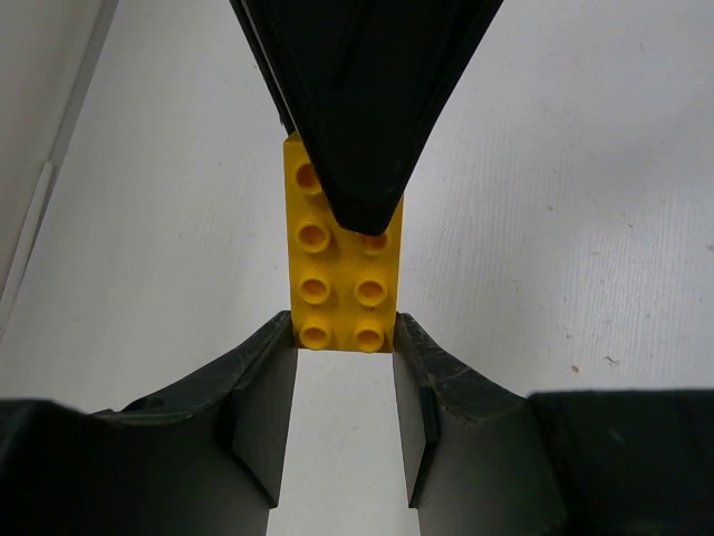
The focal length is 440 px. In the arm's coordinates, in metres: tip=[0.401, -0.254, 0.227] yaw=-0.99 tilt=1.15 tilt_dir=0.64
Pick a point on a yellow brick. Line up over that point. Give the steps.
Yellow brick: pixel (335, 279)
Where the gripper would land: (343, 321)
Error right in the image ≈ 0.002 m
Error up in the image ≈ 0.009 m
Image right, in the arm's axes = (cos(yaw), sin(yaw)) = (cos(-0.99), sin(-0.99)) = (0.549, -0.836)
Image up, in the arm's axes = (-sin(yaw), cos(yaw)) = (0.836, 0.549)
Move = error right × image right + error up × image up = 0.002 × (0.549, -0.836) + 0.009 × (0.836, 0.549) = (0.009, 0.003) m
New position = tip + move = (0.401, -0.254) + (0.009, 0.003) = (0.410, -0.251) m
Distance to move = √(0.009² + 0.003²) = 0.009 m
Already lined up (within 0.02 m)? 0.009 < 0.02, so yes
